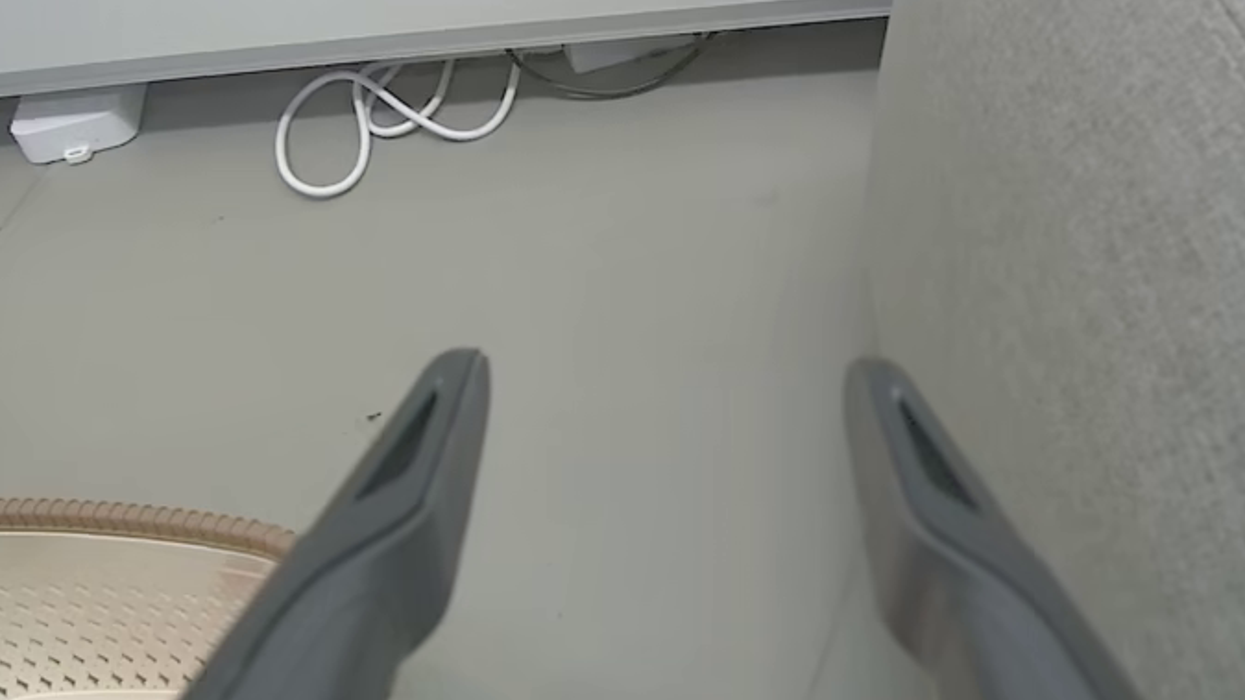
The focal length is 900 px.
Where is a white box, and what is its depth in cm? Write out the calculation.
Position in the image: (67, 126)
Edges: (12, 133), (139, 120)
Apparent size = sqrt((139 - 12)**2 + (133 - 120)**2) = 128 px
True size ~ 9.9 cm
Depth = focal length * true size / apparent size = 900 * 9.9 / 128 = 69.6 cm
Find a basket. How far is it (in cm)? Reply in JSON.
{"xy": [76, 597], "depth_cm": 37.1}
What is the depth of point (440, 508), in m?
0.09
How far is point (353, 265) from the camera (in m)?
0.63
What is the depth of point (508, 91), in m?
0.74
